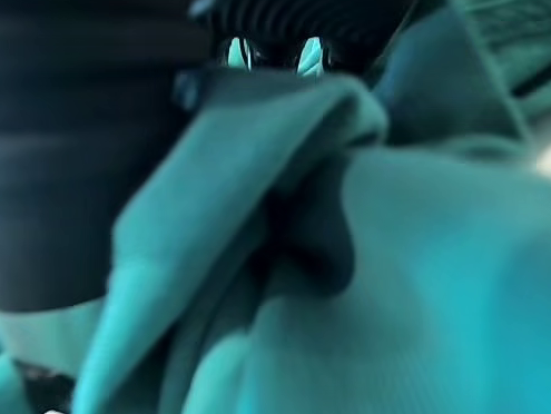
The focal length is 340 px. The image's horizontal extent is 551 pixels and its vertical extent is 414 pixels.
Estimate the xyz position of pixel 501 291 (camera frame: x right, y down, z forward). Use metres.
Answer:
(0.029, 0.011, 0.046)

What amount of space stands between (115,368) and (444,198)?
5.7 cm

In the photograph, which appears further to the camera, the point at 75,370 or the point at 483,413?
the point at 75,370

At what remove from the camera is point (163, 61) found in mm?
53

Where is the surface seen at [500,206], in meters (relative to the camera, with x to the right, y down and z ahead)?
(0.032, 0.000, 0.051)

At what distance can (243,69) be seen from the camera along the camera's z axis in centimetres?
6.2

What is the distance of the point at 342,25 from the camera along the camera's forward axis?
68mm

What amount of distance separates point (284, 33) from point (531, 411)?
0.221ft

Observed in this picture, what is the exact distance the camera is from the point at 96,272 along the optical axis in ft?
0.194

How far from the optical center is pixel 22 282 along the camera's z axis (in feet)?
0.188

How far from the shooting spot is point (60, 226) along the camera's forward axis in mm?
54

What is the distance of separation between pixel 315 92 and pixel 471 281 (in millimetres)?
36

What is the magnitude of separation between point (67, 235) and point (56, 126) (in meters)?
0.018

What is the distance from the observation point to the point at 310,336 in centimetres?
4.8

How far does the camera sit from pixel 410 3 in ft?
0.232

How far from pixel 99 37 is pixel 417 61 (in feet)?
0.323

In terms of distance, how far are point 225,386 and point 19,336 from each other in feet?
0.155

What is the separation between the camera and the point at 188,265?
5.0 centimetres

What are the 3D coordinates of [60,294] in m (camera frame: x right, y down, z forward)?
(-0.041, 0.017, 0.059)
